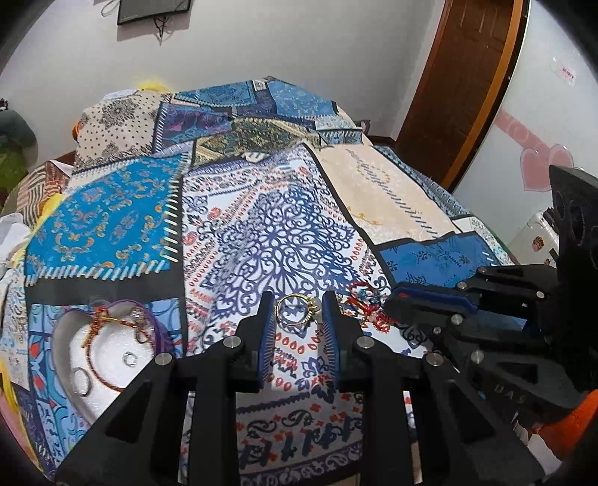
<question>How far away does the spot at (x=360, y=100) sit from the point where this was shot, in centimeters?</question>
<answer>158.7 cm</answer>
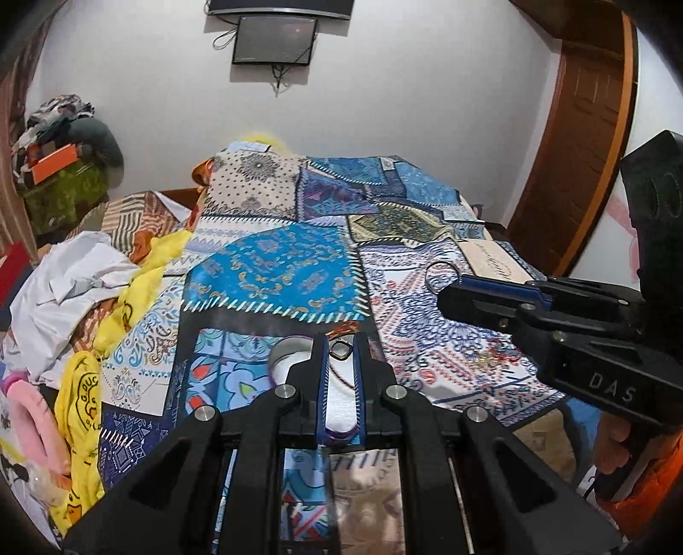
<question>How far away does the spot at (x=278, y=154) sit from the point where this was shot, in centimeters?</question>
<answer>64.5 cm</answer>
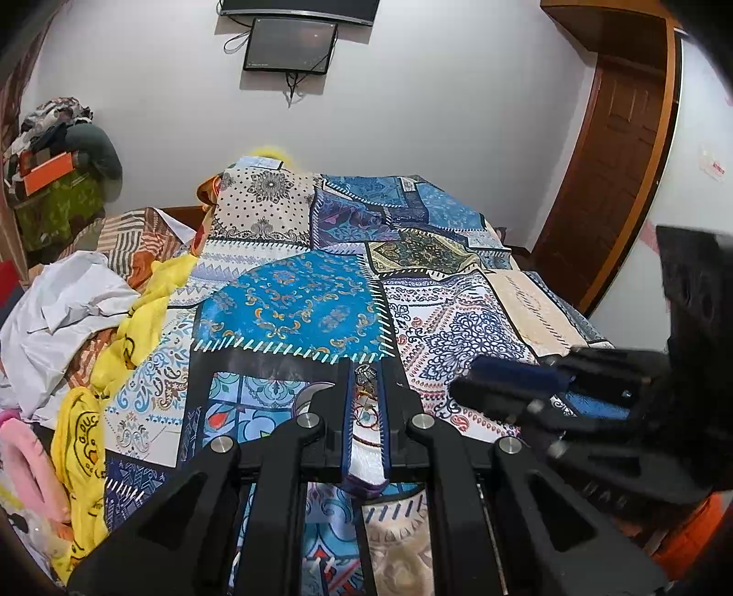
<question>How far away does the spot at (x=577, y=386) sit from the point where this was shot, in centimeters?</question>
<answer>11.9 cm</answer>
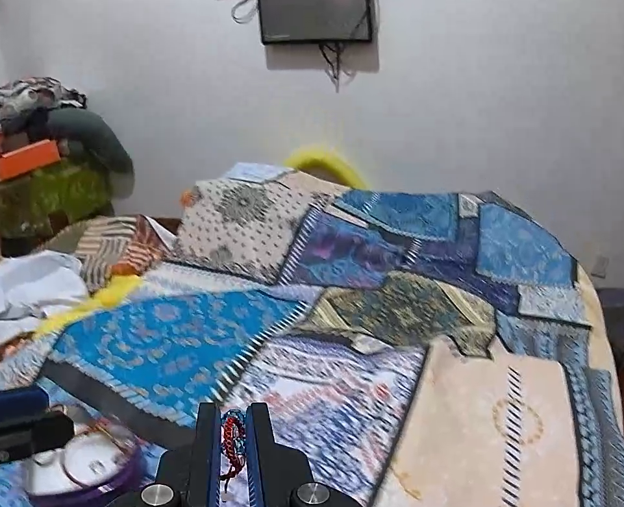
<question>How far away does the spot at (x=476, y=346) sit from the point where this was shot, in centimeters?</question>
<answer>41.4 cm</answer>
